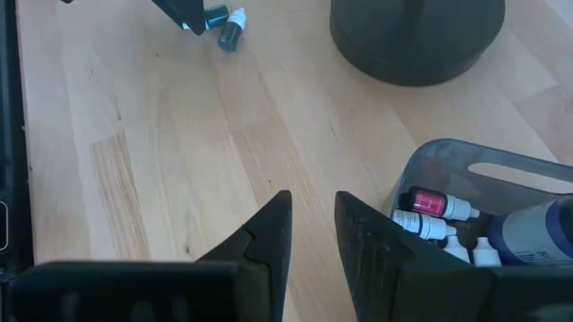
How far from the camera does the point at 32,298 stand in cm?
3.7

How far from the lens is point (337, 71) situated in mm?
275

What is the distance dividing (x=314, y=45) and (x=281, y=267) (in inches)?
10.01

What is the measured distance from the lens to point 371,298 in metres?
0.071

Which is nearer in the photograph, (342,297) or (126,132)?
(342,297)

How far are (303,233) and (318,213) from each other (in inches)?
0.78

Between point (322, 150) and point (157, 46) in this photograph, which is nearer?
point (322, 150)

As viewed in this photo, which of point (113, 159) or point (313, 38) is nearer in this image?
point (113, 159)

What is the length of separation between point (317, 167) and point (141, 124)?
168 millimetres

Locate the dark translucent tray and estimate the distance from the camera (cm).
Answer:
[448, 156], 17.5 cm

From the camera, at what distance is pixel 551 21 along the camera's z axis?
0.275 metres

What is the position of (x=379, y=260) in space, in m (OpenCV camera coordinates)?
(0.021, 0.023, 0.065)

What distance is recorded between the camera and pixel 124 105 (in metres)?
0.281

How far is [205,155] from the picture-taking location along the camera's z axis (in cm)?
25.6

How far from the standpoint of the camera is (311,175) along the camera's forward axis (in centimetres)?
24.1

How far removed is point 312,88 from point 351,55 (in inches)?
1.81

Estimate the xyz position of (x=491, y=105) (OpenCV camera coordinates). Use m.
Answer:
(0.178, -0.047, 0.251)

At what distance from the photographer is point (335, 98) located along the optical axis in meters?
0.265
